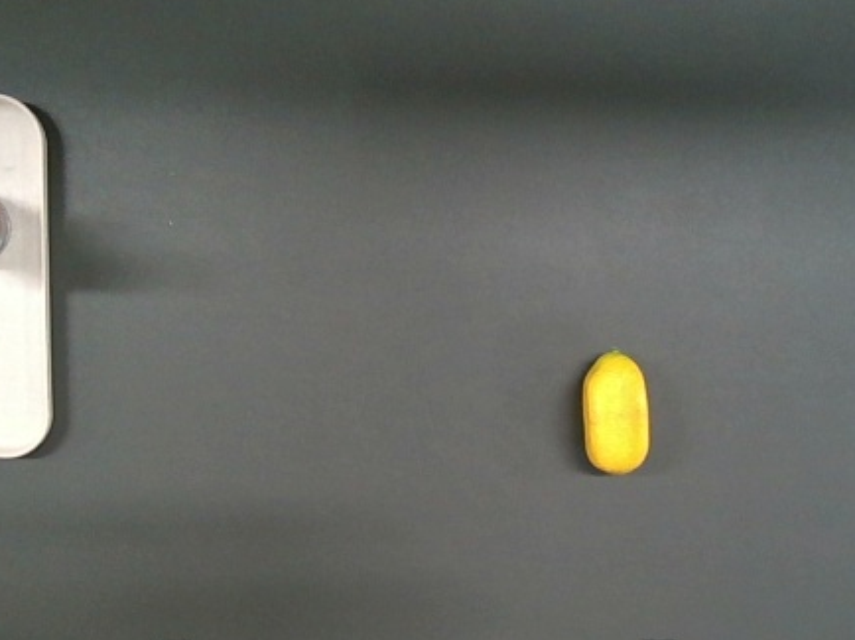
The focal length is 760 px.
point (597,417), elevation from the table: 48 millimetres
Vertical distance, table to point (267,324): 0 millimetres
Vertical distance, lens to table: 570 millimetres
